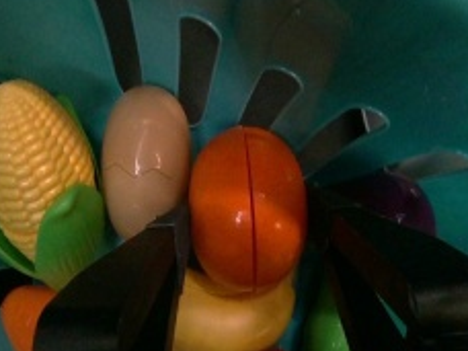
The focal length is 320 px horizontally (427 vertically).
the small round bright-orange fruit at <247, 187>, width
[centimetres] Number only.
4.7
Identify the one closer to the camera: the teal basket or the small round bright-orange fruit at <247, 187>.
teal basket
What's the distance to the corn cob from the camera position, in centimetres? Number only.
10.9
